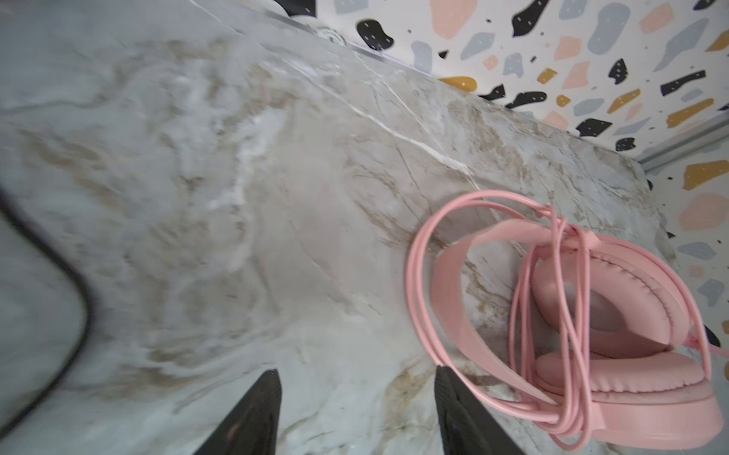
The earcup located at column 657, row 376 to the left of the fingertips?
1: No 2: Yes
1
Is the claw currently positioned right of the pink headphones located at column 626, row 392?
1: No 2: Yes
1
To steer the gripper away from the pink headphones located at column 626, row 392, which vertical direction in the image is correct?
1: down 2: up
2
